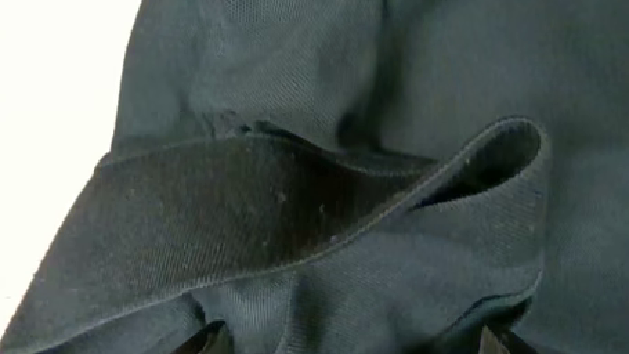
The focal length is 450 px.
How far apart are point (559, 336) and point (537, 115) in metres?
0.077

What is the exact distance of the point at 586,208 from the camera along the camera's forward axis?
140mm

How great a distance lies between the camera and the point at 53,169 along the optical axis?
0.577 feet

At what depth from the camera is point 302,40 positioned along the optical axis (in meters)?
0.133

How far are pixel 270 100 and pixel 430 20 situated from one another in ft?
0.185

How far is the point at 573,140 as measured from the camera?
0.137 meters

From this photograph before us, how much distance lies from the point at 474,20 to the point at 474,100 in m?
0.025

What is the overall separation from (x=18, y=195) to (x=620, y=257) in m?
0.218

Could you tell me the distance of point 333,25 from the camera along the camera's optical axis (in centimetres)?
13.3

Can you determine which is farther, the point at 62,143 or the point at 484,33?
the point at 62,143

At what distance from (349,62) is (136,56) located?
0.067 metres

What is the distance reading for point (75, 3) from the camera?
161 millimetres

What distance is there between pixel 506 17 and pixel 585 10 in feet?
0.079

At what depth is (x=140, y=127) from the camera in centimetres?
14.9

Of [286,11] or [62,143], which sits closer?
[286,11]

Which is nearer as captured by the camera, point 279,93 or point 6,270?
point 279,93

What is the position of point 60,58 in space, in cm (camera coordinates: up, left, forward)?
(4.1, 8.8, 16.6)

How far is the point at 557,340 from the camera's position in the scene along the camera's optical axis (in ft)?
0.482

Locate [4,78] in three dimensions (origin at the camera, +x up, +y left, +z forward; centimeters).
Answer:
(3.5, 11.0, 17.2)

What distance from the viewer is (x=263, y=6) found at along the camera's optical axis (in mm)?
131

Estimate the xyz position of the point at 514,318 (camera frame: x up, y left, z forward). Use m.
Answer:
(-0.045, -0.063, 0.135)
